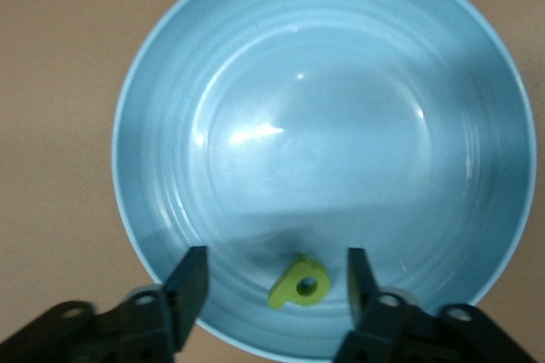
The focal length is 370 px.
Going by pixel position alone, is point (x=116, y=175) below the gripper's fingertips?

no

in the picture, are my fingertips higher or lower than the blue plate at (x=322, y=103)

lower

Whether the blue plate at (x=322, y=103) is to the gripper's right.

yes

